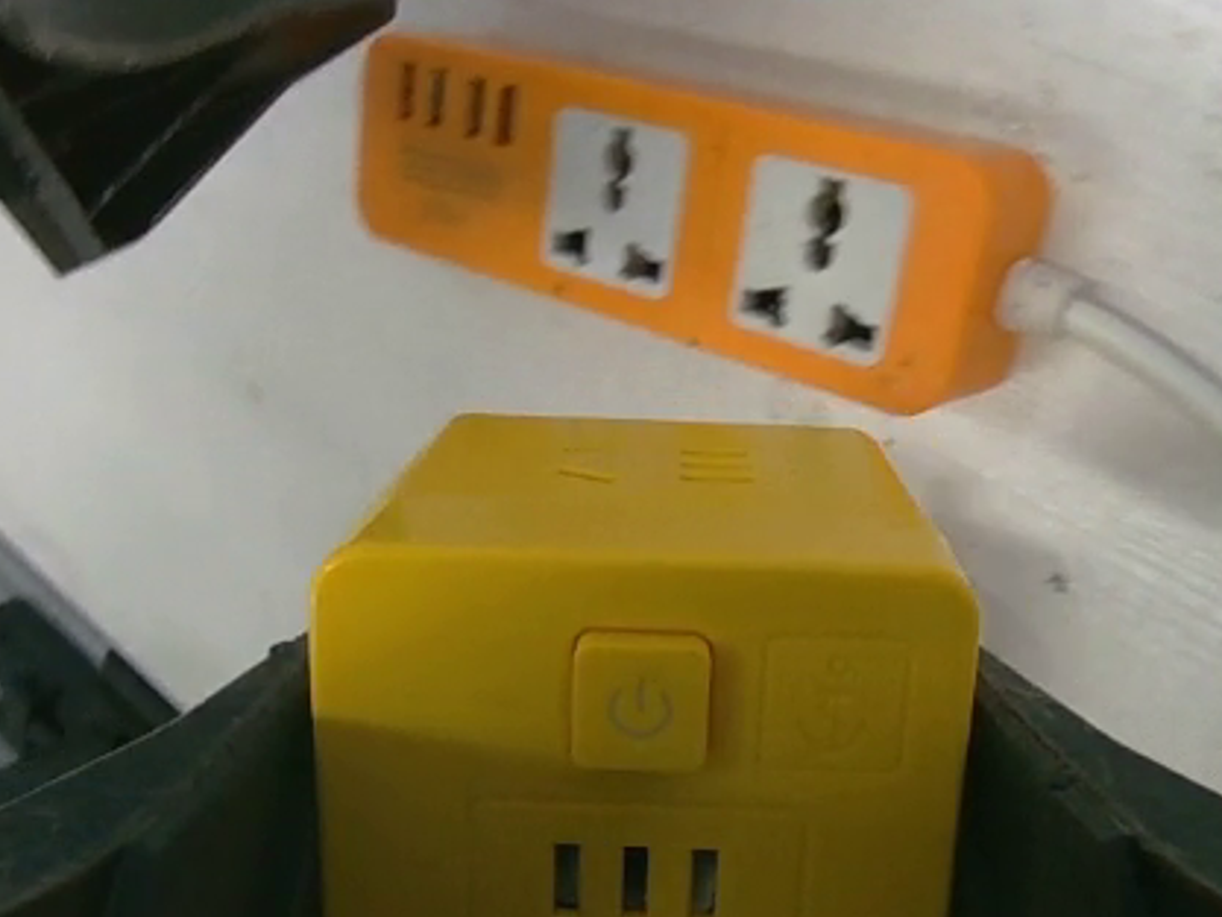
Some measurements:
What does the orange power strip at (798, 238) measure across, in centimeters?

4.8 centimeters.

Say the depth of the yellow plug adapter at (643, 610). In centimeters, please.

10.7 centimeters.

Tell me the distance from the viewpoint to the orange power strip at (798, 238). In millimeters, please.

241 millimeters.

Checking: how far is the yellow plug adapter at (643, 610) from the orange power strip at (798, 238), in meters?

0.149 meters.

